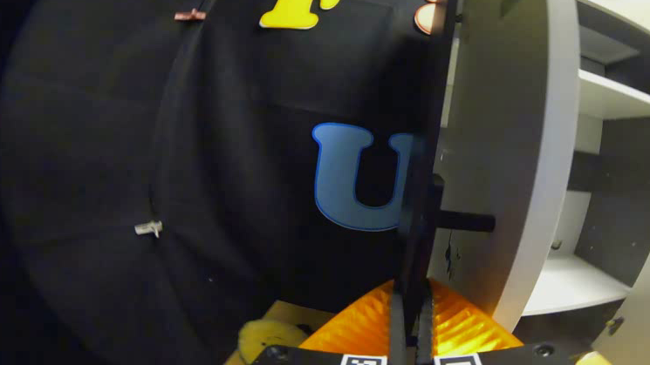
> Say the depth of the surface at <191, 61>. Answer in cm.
Around 68.3 centimetres.
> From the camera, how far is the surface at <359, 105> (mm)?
Around 675 millimetres.
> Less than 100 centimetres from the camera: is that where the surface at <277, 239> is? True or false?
True
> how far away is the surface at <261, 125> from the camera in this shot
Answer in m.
About 0.733 metres from the camera.
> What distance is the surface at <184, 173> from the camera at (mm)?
The depth is 765 millimetres.
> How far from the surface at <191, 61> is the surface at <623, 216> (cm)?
Roughly 122.2 centimetres in a straight line.
